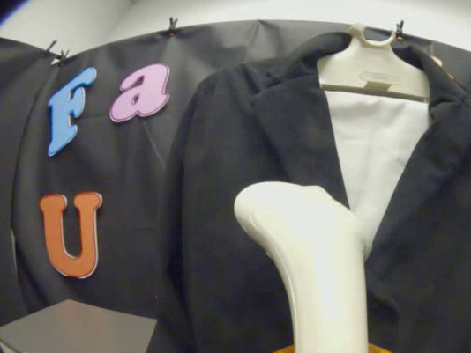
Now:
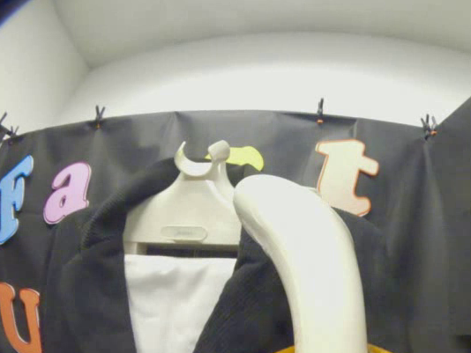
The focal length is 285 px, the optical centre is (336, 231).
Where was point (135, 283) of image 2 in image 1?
[338, 111]
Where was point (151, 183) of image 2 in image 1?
[326, 47]
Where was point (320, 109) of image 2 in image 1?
[400, 29]
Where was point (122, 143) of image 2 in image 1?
[202, 45]
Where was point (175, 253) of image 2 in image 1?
[369, 93]
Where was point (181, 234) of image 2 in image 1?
[378, 78]
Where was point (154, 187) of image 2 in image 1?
[330, 49]
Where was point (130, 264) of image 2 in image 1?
[332, 96]
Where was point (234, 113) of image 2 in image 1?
[318, 24]
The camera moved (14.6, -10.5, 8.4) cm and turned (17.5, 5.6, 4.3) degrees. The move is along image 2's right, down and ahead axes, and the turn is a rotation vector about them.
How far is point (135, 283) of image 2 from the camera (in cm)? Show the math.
In image 1: (338, 111)
Lens distortion: too large to triangulate
Depth by eye: about 19.8 cm
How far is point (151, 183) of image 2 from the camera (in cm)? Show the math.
In image 1: (326, 47)
Lens distortion: too large to triangulate
Depth by eye: about 25.5 cm
